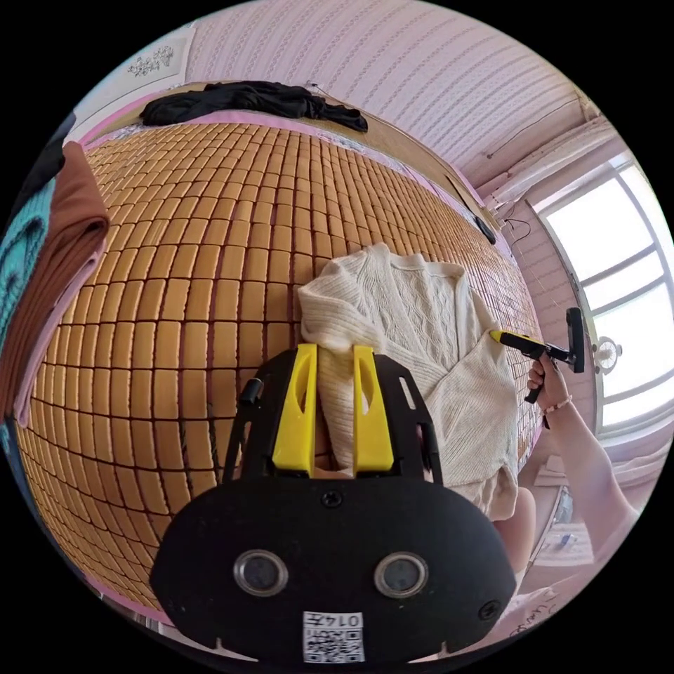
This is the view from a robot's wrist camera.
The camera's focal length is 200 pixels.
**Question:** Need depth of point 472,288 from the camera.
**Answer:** 0.402 metres from the camera.

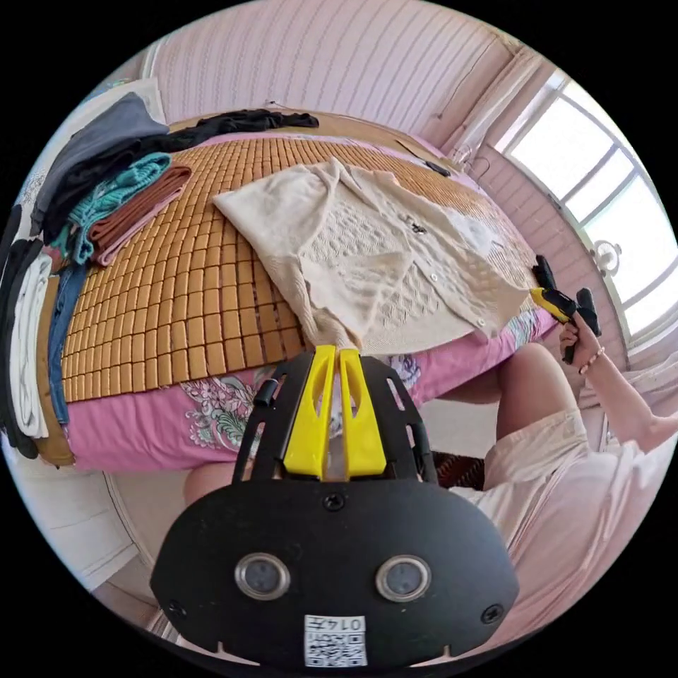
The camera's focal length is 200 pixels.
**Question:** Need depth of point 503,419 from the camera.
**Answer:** 0.352 metres from the camera.

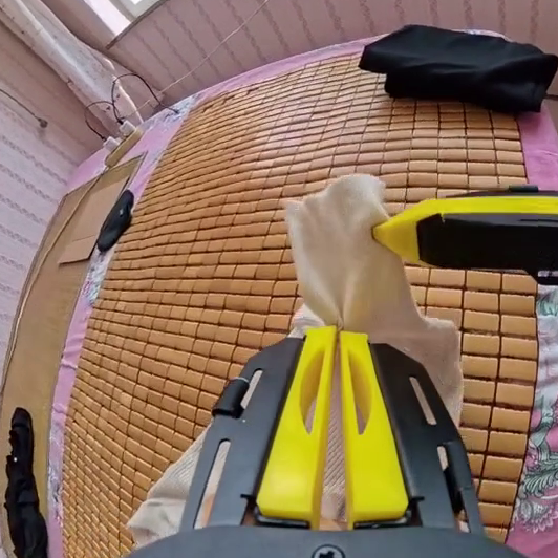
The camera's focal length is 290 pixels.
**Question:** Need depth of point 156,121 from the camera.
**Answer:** 1.080 metres from the camera.

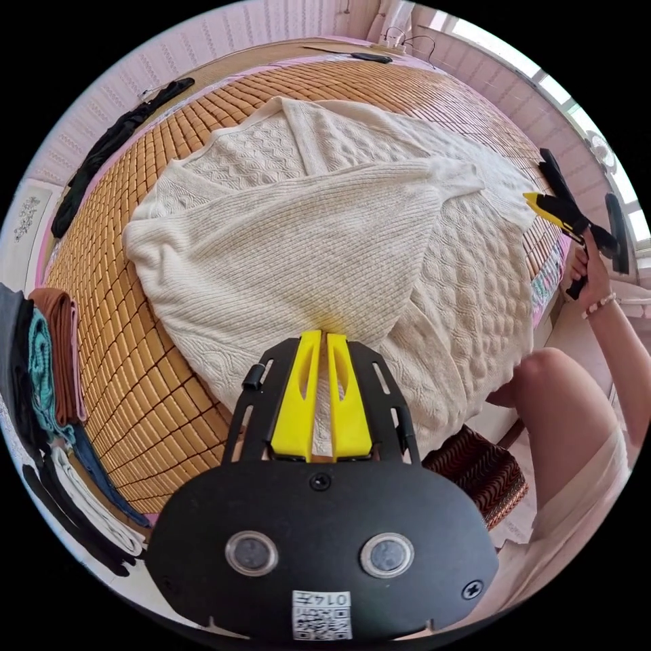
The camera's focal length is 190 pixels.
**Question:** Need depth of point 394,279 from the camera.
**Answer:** 0.164 metres from the camera.

